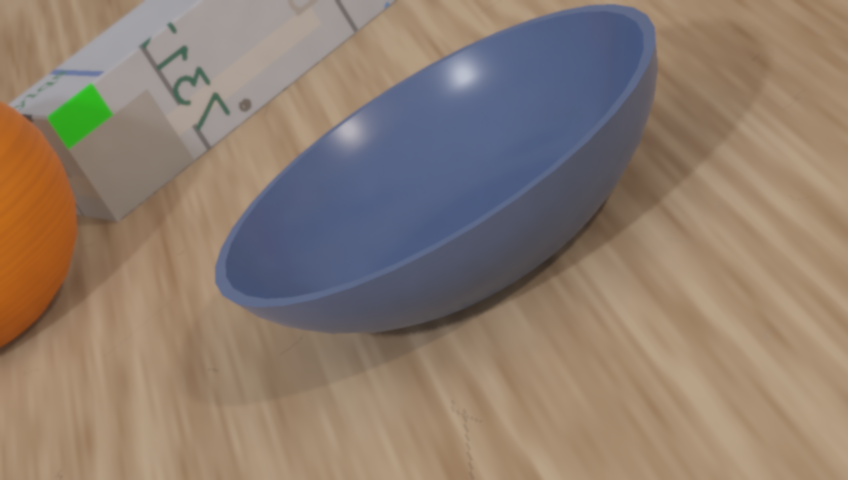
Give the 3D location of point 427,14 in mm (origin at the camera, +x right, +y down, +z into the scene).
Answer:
(1, -70, 800)

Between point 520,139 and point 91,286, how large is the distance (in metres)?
0.167

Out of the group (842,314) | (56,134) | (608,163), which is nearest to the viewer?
(842,314)

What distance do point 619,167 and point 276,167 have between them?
0.654 feet

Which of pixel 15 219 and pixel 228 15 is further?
pixel 228 15

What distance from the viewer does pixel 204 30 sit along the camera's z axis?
0.797m

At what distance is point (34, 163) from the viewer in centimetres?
72.5

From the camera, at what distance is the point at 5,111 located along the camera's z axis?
0.733 metres

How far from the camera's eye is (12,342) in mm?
745

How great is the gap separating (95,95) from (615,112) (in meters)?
0.263

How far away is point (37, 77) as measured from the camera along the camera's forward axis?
1006 millimetres

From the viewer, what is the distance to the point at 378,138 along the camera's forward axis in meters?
0.654

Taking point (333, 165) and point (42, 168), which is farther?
point (42, 168)

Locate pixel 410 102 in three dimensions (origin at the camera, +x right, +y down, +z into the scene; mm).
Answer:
(-3, -35, 655)

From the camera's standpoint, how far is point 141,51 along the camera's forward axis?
78.7 centimetres

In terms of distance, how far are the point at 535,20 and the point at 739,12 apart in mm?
55

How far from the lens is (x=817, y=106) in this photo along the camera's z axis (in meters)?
0.580

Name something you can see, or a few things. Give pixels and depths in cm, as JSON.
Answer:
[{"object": "bowl", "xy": [449, 178], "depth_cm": 64.6}]
